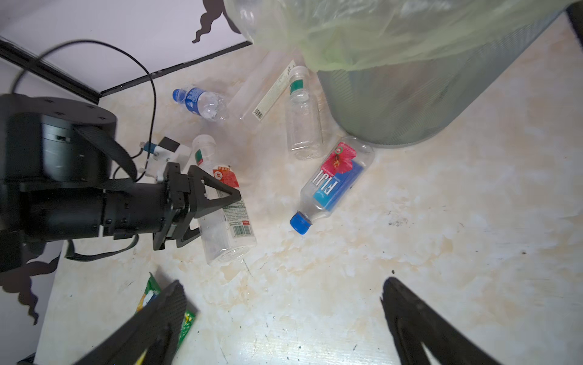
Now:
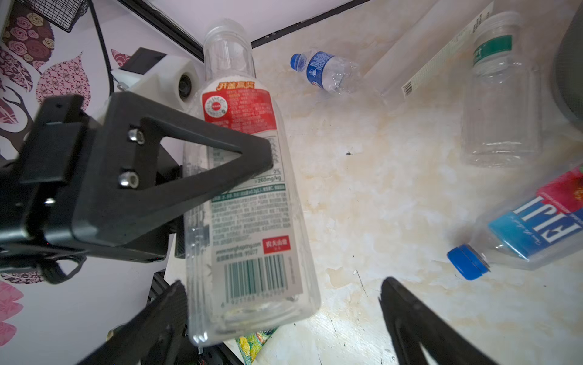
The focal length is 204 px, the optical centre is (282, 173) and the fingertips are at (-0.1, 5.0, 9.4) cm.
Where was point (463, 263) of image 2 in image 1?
[297, 224]
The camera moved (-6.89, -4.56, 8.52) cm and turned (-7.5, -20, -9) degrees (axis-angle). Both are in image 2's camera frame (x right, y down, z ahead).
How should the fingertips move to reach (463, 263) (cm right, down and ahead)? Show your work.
Same point in image 1: (297, 224)
Lens distortion: small
Corrected for the turn = (297, 224) rotated by (7.5, 20, 9) degrees = (365, 207)
Disparity in x = 365 - 463 = -98 px
Pixels from centre = 365 - 282 = 83 px
Depth = (focal length * move right - pixels from centre * move ahead) / disparity = (204 * (-6.89) - 83 * 8.52) / (-98) = (-1405.56 - 707.16) / (-98) = -2112.72 / (-98) = 21.6 cm
Right of the camera ≈ 19.1 cm
Down from the camera ≈ 8.9 cm
From the fingertips = (right, down, depth) - fingertips = (19.1, 8.9, 21.6) - (-0.1, 5.0, 9.4) = (19.2, 3.9, 12.2) cm
Would closing now pinch that exact spot? no
